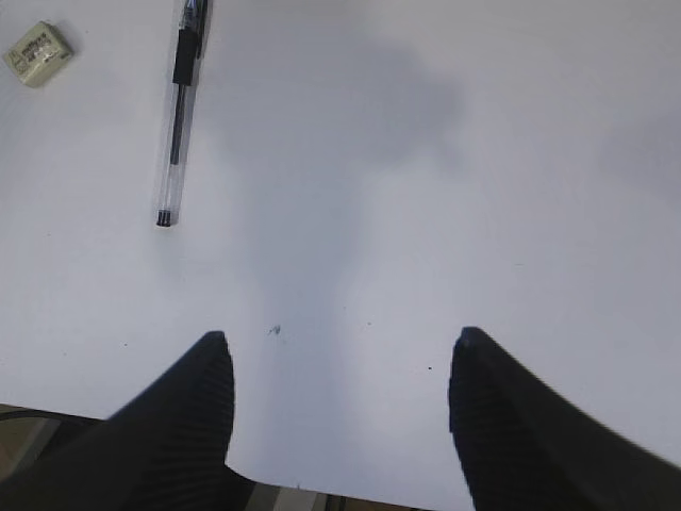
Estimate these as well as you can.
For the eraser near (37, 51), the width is 3 centimeters.
